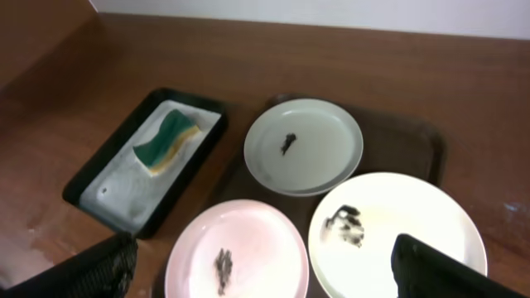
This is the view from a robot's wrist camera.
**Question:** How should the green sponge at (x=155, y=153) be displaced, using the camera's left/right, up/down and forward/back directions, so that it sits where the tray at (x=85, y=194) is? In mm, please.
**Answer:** 128 left, 72 down, 8 forward

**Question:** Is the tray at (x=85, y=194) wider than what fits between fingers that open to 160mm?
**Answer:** yep

